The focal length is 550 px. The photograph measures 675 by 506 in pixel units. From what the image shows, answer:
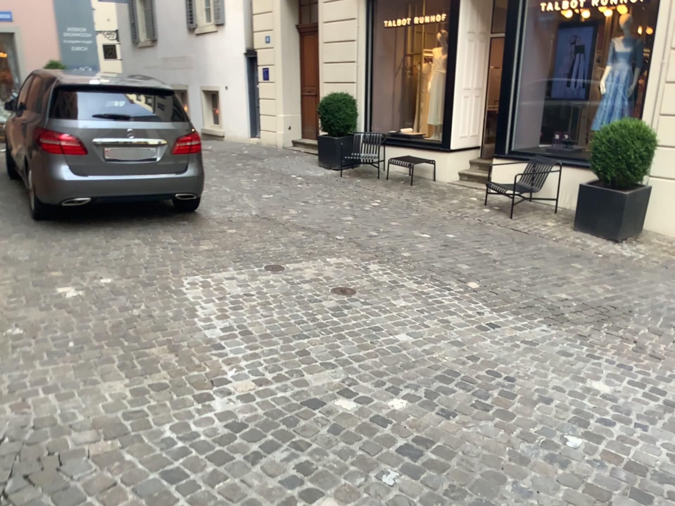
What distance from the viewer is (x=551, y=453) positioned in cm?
247

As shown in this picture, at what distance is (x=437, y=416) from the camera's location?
106 inches

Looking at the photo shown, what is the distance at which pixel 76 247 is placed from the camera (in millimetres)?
4969

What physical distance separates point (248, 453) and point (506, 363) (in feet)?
5.98

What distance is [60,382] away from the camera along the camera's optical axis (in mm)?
2686

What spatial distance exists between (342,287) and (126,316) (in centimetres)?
171

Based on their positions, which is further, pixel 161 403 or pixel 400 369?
pixel 400 369

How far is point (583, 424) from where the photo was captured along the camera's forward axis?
2.75 m

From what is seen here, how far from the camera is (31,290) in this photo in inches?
153

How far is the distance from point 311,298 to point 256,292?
427mm

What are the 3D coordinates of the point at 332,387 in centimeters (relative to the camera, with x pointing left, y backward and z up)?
(0, -289, -70)

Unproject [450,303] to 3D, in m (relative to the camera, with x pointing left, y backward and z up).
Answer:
(-0.96, -4.46, -0.40)

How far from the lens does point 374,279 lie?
4836 mm

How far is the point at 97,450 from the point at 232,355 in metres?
1.06

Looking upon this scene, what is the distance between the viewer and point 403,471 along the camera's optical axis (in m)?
2.23

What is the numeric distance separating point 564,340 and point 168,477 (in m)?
2.91

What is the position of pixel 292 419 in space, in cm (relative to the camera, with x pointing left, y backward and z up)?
(18, -255, -76)

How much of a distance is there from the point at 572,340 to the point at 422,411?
1.74 meters

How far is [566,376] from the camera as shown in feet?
10.8
